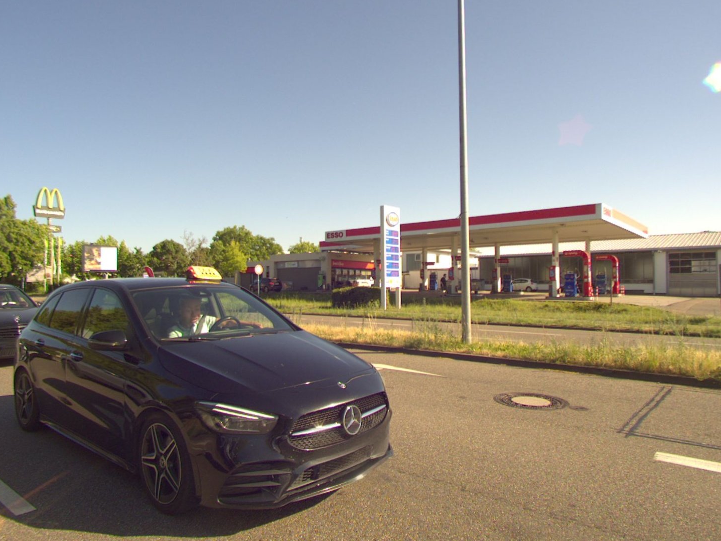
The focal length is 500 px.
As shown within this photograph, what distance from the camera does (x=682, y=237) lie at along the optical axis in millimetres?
56165

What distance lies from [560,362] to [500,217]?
28.6m

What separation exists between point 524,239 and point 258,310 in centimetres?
4311

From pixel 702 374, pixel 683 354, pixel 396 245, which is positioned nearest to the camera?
pixel 702 374

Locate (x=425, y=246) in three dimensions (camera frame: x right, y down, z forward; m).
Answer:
(6.51, -2.38, 50.81)

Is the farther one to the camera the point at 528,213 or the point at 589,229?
the point at 589,229

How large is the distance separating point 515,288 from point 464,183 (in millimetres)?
48076

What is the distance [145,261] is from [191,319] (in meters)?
69.4

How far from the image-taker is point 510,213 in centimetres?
3512

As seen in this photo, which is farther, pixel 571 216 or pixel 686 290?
pixel 686 290

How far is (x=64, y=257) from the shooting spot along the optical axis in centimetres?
7384

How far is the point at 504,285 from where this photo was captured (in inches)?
1886

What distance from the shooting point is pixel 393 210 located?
106 ft

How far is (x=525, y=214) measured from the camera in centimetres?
3458

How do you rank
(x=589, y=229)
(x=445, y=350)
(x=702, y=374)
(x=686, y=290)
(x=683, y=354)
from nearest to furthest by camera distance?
(x=702, y=374)
(x=683, y=354)
(x=445, y=350)
(x=589, y=229)
(x=686, y=290)

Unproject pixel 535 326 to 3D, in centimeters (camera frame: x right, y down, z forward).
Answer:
(721, 224, 2100)

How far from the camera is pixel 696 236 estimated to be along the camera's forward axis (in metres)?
54.8

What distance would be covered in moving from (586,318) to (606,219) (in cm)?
1144

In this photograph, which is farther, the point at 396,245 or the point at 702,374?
the point at 396,245

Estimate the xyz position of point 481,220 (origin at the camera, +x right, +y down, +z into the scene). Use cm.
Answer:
(864, -355, 3655)

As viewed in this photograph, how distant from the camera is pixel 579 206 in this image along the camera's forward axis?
107ft

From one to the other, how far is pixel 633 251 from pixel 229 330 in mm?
54319

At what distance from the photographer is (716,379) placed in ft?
23.0
